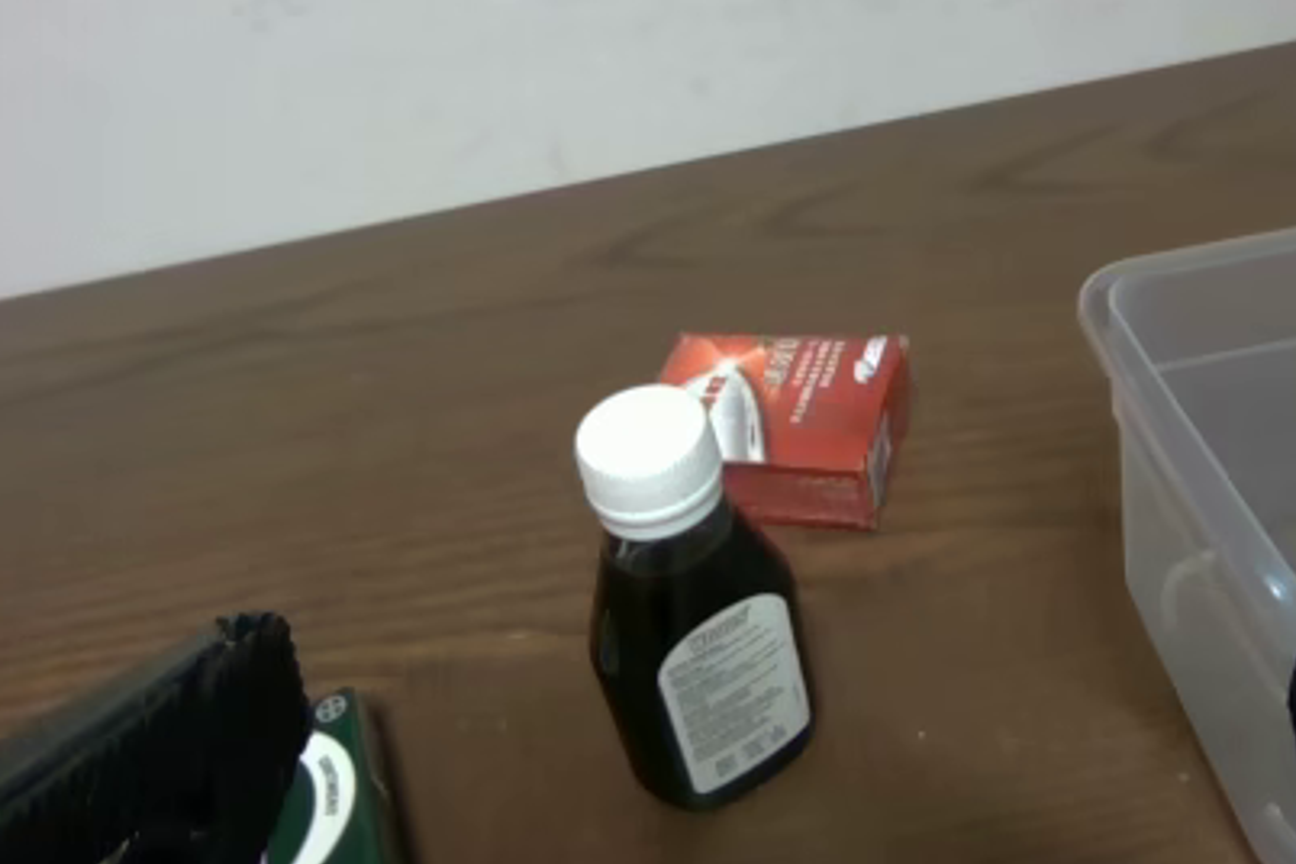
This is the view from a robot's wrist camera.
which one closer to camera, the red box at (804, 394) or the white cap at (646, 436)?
white cap
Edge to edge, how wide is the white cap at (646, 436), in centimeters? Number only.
2.9
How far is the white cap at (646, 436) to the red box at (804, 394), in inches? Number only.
5.3
